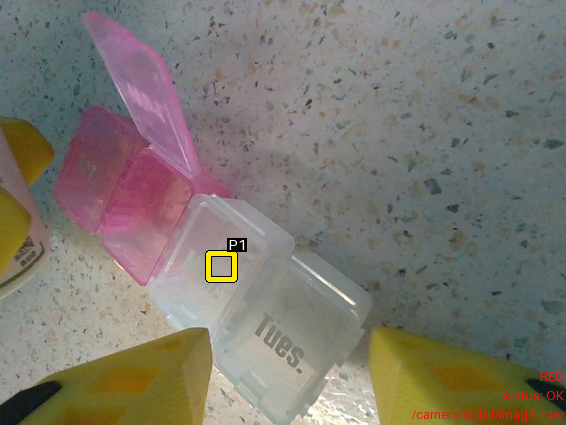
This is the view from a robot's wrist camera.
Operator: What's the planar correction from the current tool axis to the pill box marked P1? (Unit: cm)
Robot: 1.9 left, then 1.8 up
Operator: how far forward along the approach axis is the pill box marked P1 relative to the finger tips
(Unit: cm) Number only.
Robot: 1.1
